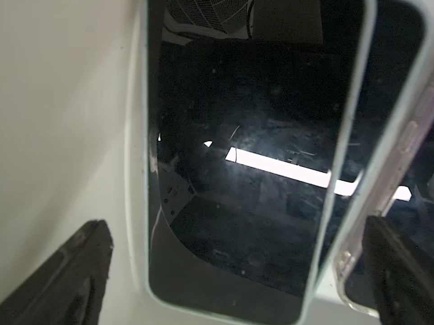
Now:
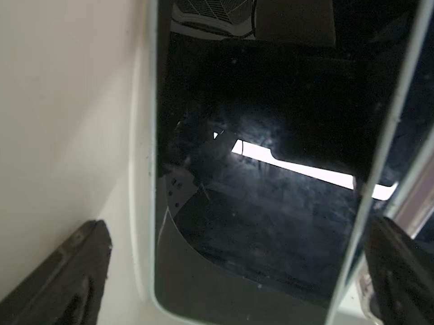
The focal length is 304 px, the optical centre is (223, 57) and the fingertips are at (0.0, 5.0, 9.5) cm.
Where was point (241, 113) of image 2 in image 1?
[221, 114]
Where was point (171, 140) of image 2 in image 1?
[161, 141]
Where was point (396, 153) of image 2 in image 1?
[358, 148]
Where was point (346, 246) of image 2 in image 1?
[316, 231]
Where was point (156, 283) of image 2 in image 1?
[150, 275]
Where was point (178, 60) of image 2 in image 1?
[169, 67]
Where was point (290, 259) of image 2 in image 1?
[268, 246]
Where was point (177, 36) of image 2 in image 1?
[169, 45]
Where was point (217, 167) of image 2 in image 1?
[202, 162]
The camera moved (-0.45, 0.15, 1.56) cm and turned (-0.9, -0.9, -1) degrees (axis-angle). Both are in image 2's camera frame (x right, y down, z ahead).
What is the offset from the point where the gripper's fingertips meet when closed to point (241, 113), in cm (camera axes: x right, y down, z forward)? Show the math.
Match in image 1: (221, 114)
Lens distortion: small
Corrected for the turn = (221, 114) rotated by (0.9, 0.9, 1) degrees = (225, 109)
Parallax in x = 225 − 241 = -16 px
Pixels from centre = 225 − 223 = 2 px
Depth = (focal length × move right − pixels from centre × move ahead) / parallax = (304 × (-0.45) − 2 × 1.56) / (-16) = (-136.8 − 3.12) / (-16) = -139.92 / (-16) = 8.7 cm
Right of the camera = (x − centre x) × depth / focal length = (241 − 223) × 8.7 / 304 = 0.5 cm
Down from the camera = (y − centre y) × depth / focal length = (113 − 57) × 8.7 / 304 = 1.6 cm
From the fingertips = (right, down, depth) − fingertips = (0.5, 1.6, 8.7) − (0.0, 5.0, 9.5) = (0.5, -3.4, -0.8) cm
If I closed now, would that point be between the fingertips? no
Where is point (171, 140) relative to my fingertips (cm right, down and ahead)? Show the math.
Match in image 1: (161, 141)
Lens distortion: small
Corrected for the turn = (161, 141) rotated by (0.9, 0.9, 1) degrees = (165, 135)
Parallax in x = 165 − 171 = -6 px, too small to triangulate
Depth by eye ≈ 10.2 cm
Right of the camera ≈ -1.7 cm
Down from the camera ≈ 2.6 cm
From the fingertips = (right, down, depth) − fingertips = (-1.7, 2.6, 10.2) − (0.0, 5.0, 9.5) = (-1.7, -2.4, 0.7) cm
If I closed now, would that point be between the fingertips? no
